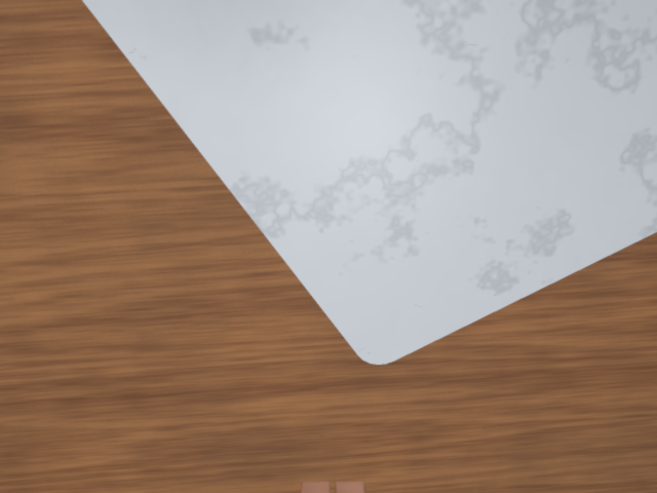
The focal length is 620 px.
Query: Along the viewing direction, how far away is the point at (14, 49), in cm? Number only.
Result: 23.2
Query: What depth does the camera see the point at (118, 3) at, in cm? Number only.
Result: 22.5
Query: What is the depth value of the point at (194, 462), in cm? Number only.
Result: 34.8
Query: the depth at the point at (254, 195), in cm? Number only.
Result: 26.7
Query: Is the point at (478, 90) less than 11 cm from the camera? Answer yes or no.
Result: no
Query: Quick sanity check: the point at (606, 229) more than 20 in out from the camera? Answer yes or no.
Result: no
